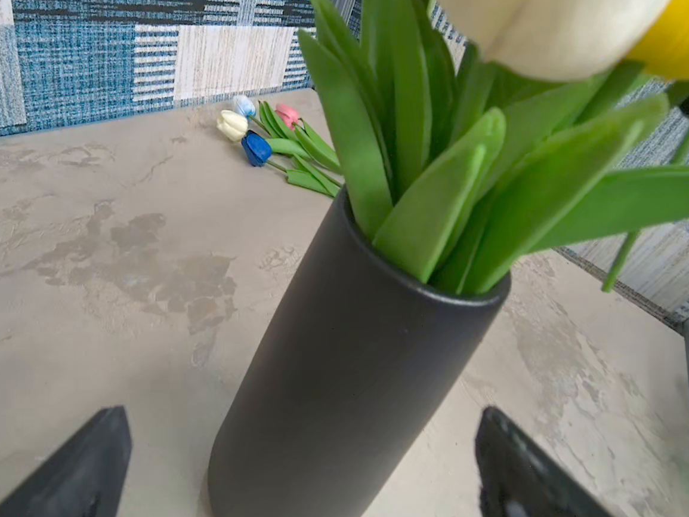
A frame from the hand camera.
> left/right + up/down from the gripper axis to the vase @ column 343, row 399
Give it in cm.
Right 1.8 centimeters; down 4.2 centimeters.
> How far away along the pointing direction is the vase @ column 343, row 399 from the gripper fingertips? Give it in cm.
4.1 centimeters.
